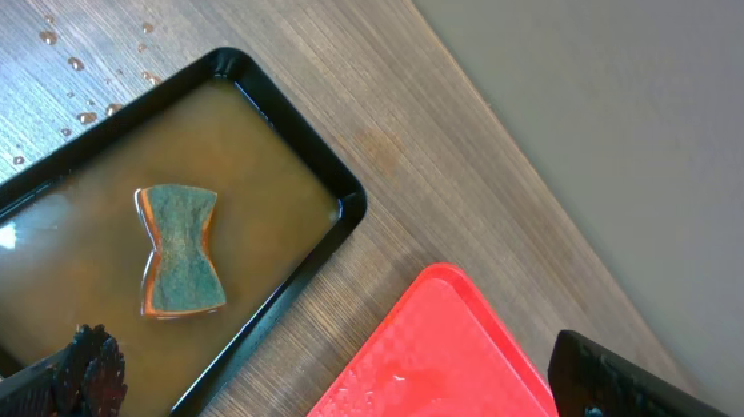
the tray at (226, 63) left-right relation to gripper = left
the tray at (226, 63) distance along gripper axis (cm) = 31.1
